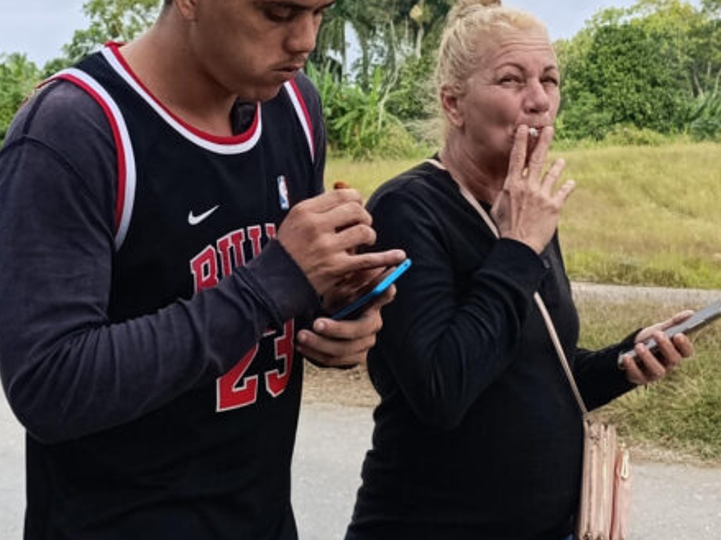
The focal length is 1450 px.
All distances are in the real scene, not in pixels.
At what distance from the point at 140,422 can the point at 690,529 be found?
165 inches

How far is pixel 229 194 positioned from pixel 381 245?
2.02ft

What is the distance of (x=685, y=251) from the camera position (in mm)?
16994

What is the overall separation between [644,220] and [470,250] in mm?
18570

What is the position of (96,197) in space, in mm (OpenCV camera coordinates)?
(-319, -87, 1763)

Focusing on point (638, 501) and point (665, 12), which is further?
point (665, 12)

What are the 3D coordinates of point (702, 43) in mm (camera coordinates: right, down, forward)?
(15186, -10069, 64470)

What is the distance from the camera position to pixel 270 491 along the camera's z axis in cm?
204

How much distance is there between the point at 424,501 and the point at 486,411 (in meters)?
0.19

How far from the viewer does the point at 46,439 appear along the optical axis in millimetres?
1778

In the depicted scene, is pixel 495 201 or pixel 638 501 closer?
pixel 495 201

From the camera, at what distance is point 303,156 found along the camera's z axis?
2.15 metres

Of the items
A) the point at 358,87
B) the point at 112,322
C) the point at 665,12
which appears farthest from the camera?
the point at 665,12

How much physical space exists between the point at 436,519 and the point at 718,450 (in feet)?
15.2

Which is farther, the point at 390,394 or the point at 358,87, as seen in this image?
the point at 358,87

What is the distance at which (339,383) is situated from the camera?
9141 mm

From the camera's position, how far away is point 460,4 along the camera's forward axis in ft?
9.15

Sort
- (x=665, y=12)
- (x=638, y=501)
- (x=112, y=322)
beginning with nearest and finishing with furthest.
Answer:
1. (x=112, y=322)
2. (x=638, y=501)
3. (x=665, y=12)

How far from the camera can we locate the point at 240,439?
1.96 m

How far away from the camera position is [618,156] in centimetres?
2775

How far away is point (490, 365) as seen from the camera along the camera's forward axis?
2.36 m

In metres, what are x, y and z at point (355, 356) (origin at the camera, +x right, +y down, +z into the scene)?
(-0.01, 0.12, 2.01)

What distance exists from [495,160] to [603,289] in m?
11.9
